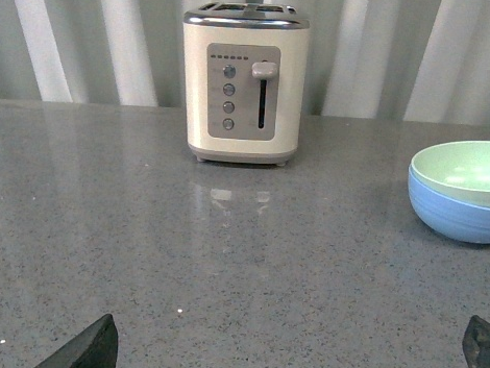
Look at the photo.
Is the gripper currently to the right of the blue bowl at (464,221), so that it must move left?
No
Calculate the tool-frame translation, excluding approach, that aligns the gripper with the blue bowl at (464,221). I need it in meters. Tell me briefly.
Go 0.189 m to the right and 0.103 m down.
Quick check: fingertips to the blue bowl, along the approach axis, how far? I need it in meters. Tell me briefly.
I'd say 0.259 m.
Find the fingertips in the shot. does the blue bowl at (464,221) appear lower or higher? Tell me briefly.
The blue bowl at (464,221) is higher in the shot.
